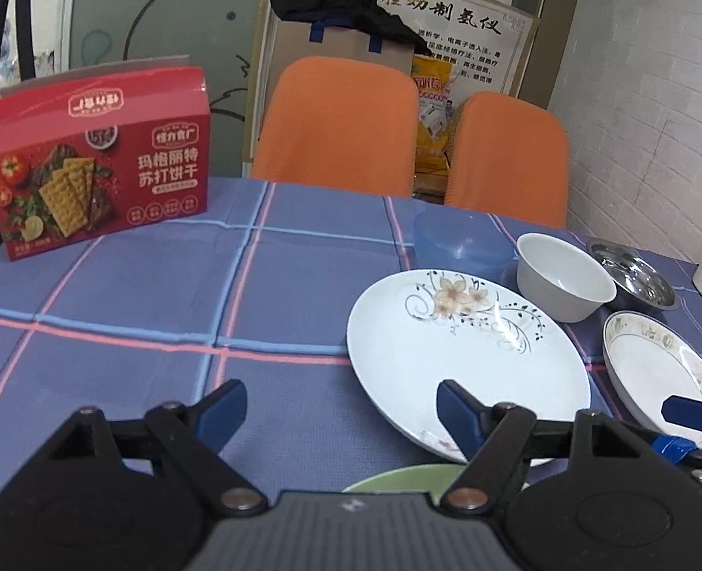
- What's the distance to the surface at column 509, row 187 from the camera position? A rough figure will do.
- 93 centimetres
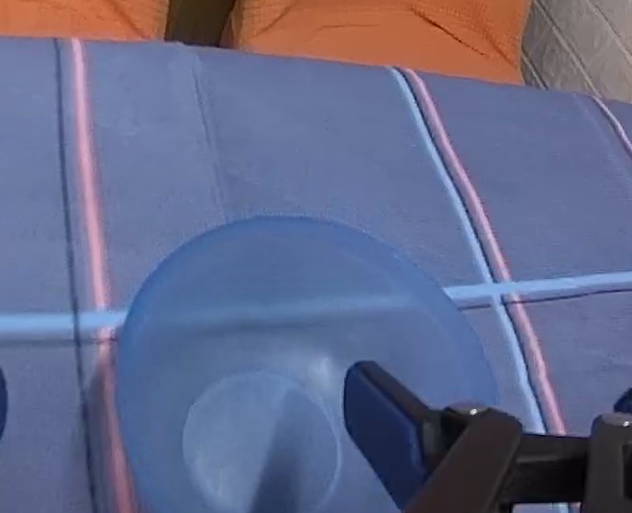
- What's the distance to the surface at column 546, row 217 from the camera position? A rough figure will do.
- 30 centimetres
